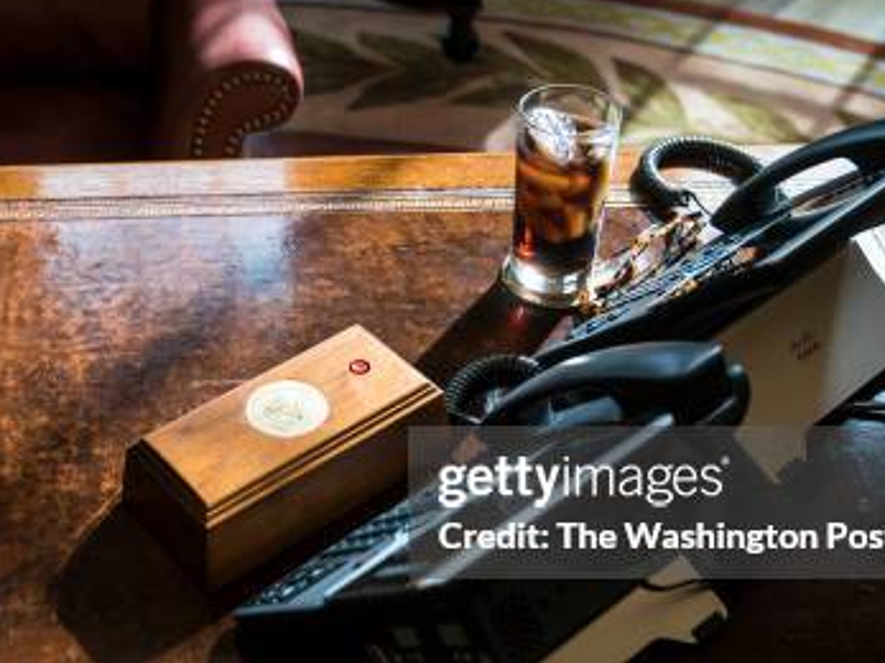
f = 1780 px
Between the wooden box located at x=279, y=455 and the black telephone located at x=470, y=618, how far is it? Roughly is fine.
15 centimeters

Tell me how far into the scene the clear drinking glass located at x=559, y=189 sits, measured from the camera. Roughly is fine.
99 centimeters

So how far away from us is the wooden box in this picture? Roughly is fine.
87 centimeters

